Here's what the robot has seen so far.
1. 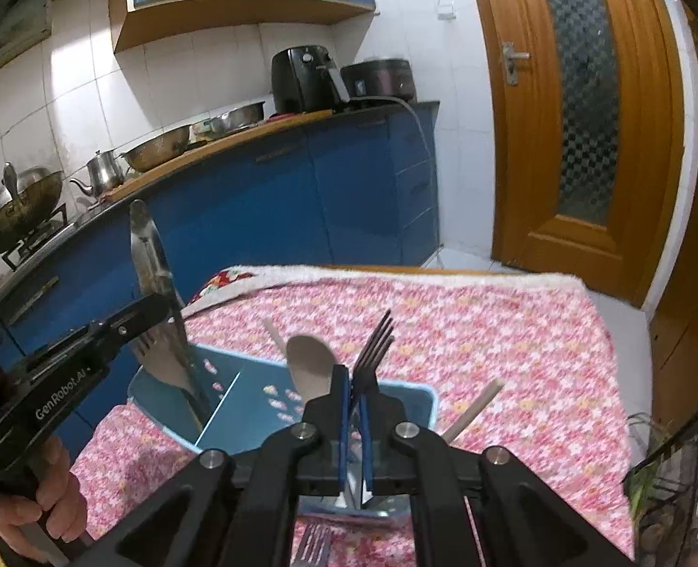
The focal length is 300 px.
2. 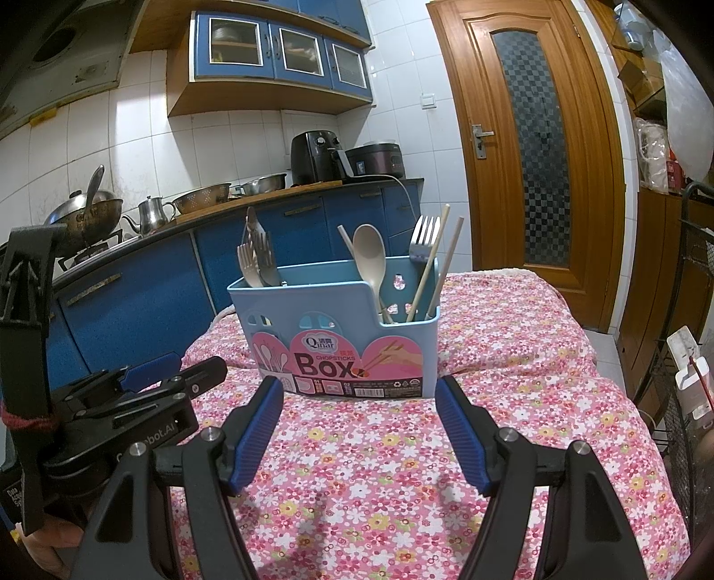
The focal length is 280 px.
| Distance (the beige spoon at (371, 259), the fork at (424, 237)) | 5 cm |
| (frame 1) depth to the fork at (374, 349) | 12 cm |
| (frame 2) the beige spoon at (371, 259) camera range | 24 cm |
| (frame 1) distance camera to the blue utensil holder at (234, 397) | 17 cm |
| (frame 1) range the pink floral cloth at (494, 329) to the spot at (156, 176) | 61 cm |
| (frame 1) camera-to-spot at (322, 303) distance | 37 cm |
